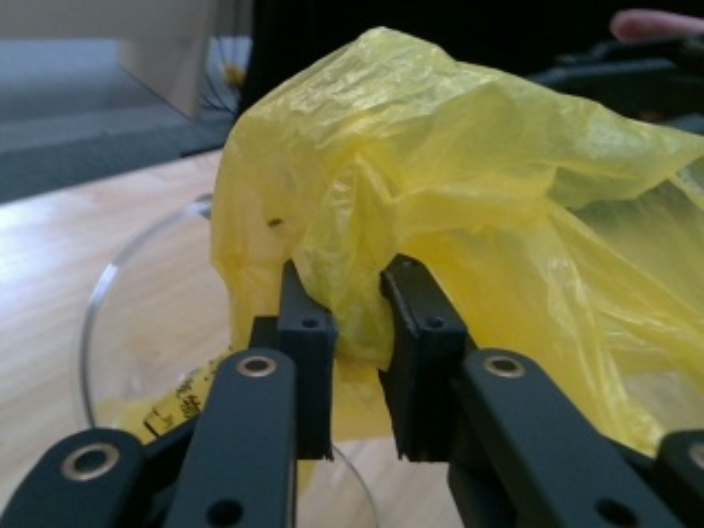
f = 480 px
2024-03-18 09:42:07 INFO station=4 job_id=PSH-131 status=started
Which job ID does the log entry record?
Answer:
PSH-131
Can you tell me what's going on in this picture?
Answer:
A black two-jawed gripper is positioned around part of a crumpled, see-through yellow plastic bag above a light wooden table.
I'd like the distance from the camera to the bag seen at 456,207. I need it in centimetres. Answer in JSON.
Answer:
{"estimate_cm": 10.8}
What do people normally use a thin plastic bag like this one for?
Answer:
It is normally used for carrying or holding things, such as shopping or rubbish.
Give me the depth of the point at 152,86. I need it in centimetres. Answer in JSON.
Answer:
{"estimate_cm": 198.8}
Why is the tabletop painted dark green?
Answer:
It isn't; it's light wood.
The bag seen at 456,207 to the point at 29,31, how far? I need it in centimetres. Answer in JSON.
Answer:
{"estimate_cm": 165.0}
